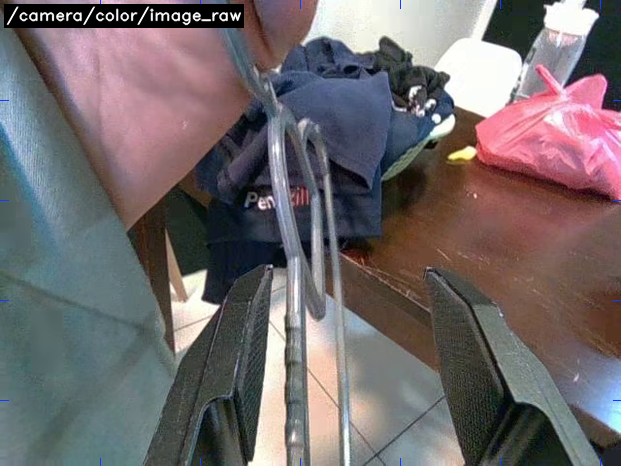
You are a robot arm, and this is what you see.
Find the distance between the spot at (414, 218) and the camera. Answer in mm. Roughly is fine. 442 millimetres from the camera.
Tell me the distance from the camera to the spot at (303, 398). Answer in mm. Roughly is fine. Roughly 119 millimetres from the viewpoint.
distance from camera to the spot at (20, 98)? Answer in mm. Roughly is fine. Depth: 103 millimetres.
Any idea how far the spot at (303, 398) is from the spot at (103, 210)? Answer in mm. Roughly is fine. They're about 90 millimetres apart.
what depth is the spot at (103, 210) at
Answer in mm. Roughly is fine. Estimated at 130 millimetres.
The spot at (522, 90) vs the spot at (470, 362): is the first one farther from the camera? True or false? True.
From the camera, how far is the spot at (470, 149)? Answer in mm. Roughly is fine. About 656 millimetres from the camera.
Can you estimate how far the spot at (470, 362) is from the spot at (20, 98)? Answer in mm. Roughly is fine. About 130 millimetres.
